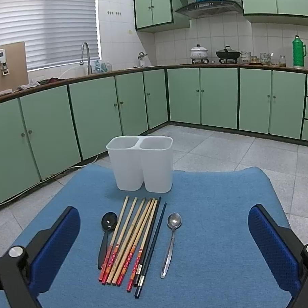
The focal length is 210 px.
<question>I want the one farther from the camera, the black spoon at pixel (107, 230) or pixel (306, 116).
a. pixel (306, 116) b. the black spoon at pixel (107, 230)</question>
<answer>a</answer>
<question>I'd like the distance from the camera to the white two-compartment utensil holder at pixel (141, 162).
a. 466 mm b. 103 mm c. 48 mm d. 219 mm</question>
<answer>a</answer>
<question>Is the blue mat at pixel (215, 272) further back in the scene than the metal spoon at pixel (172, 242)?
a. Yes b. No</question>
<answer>b</answer>
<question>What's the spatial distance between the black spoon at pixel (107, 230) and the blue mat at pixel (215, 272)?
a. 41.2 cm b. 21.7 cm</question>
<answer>b</answer>
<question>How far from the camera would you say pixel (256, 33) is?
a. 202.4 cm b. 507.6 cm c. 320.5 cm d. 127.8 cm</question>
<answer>a</answer>
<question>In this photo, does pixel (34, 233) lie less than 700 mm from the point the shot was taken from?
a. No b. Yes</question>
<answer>b</answer>
